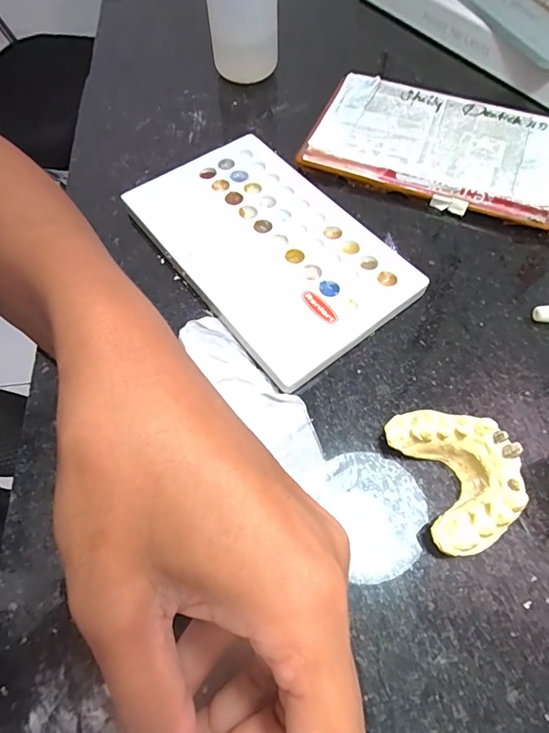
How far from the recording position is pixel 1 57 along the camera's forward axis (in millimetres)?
918

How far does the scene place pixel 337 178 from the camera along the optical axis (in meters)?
0.256

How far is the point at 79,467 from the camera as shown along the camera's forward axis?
10.8 cm

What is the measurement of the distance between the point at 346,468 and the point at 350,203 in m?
0.160

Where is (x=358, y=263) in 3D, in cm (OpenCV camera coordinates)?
(4.3, -5.3, 21.4)

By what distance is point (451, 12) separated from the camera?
12.07 inches

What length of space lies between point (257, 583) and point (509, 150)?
0.276 metres

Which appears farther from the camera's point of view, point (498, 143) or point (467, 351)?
point (498, 143)

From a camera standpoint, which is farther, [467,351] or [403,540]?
[467,351]

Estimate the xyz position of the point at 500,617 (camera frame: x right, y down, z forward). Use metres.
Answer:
(0.083, 0.092, 0.151)

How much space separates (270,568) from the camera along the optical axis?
99 millimetres

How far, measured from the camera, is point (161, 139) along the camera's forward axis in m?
0.278

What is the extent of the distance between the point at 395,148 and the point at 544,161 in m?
0.086

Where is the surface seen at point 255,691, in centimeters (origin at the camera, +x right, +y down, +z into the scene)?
(-0.6, 10.2, 13.0)

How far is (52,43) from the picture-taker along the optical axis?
110.2 centimetres

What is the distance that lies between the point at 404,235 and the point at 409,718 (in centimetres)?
21.8

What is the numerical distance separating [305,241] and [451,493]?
0.141 m

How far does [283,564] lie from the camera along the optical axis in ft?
0.327

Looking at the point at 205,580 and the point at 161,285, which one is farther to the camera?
the point at 161,285

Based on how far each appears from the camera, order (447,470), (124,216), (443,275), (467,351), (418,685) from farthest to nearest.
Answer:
1. (124,216)
2. (443,275)
3. (467,351)
4. (447,470)
5. (418,685)

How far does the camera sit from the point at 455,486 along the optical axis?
0.566 ft

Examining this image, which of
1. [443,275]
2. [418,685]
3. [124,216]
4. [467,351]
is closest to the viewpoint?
[418,685]

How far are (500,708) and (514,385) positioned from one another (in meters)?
0.124
